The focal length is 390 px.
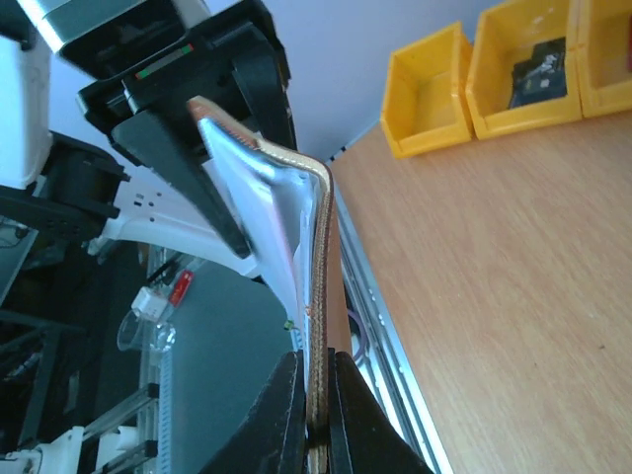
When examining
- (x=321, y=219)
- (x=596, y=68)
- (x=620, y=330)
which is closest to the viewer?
(x=321, y=219)

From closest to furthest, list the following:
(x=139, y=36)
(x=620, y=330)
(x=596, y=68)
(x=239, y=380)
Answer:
(x=139, y=36), (x=620, y=330), (x=596, y=68), (x=239, y=380)

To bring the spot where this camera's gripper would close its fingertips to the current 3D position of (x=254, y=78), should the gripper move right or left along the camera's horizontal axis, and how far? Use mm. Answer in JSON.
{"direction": "left", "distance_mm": 28}

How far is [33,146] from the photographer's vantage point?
32.5 cm

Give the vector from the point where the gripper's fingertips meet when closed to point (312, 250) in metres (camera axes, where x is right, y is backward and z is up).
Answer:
(-0.001, -0.003, 0.030)

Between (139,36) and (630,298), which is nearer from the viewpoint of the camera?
(139,36)

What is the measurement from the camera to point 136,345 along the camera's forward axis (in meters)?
0.829

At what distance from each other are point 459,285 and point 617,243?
16.7cm

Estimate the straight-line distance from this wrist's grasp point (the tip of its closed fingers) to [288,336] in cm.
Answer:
56.1

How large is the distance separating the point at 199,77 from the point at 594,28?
1.616ft

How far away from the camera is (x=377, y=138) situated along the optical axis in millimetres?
692

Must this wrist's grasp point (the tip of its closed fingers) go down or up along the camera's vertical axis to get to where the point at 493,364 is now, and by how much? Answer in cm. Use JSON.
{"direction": "down", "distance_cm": 11.0}

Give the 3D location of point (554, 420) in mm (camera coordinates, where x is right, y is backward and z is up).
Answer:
(231, -368, -178)

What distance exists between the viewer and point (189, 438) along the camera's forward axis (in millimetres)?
696

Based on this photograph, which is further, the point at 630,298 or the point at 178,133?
the point at 630,298

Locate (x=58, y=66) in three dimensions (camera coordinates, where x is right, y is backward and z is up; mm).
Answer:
(-397, -598, 261)

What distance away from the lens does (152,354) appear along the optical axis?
881 millimetres

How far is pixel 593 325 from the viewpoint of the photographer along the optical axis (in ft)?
1.238

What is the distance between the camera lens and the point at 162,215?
435 millimetres

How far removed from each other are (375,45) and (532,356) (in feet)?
1.798

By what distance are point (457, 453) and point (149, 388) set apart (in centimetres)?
64.8

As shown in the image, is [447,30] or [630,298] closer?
[630,298]

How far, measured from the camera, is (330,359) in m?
0.089

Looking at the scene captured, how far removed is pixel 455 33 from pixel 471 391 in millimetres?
484

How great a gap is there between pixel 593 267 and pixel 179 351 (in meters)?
0.752

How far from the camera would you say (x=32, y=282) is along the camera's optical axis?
392.3 centimetres

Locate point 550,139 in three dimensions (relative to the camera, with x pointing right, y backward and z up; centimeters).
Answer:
(29.7, -48.1, 11.8)
